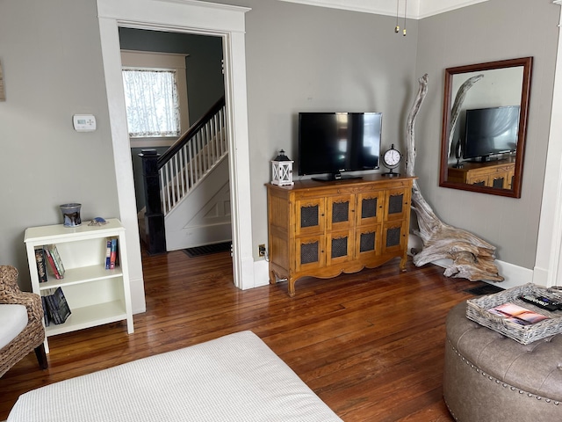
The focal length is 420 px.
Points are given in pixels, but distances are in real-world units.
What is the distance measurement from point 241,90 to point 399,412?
2.67 m

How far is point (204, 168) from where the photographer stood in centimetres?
527

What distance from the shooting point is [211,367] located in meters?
1.65

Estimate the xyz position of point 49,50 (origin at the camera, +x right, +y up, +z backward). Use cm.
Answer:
(-158, 109, -283)

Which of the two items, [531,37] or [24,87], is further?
[531,37]

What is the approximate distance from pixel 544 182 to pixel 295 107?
7.28ft

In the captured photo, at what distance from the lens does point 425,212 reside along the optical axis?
171 inches

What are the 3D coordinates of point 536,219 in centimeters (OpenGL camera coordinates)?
(218, -7, -354)

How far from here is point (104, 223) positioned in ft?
9.78

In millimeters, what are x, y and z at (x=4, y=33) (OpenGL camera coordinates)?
(-1790, 1147, -2689)

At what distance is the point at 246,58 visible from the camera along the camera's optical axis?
3.53m

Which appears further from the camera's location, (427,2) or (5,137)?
(427,2)

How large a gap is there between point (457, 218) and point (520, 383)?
2.76 m

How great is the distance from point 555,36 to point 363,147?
175 cm

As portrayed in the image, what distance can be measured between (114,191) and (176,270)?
145 cm

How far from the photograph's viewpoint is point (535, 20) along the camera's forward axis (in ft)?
11.1

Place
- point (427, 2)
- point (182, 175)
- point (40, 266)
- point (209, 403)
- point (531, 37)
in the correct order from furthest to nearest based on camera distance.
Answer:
point (182, 175)
point (427, 2)
point (531, 37)
point (40, 266)
point (209, 403)

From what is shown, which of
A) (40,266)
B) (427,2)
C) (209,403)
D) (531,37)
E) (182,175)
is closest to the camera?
(209,403)

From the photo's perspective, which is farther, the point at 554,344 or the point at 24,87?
the point at 24,87

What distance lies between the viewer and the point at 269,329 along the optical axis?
10.2 ft

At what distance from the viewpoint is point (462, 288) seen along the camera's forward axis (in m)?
3.81

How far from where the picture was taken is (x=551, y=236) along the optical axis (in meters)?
3.45

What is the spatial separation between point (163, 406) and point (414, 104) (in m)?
3.68
